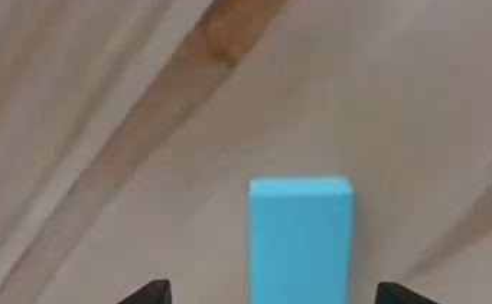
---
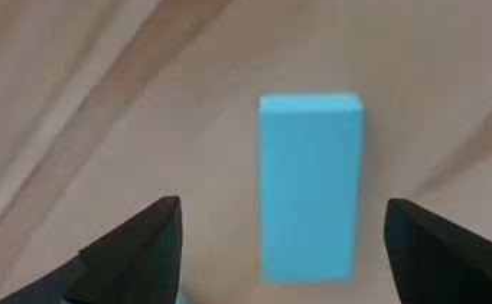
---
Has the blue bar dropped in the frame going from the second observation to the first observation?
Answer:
Yes.
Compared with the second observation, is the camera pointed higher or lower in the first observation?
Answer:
Higher.
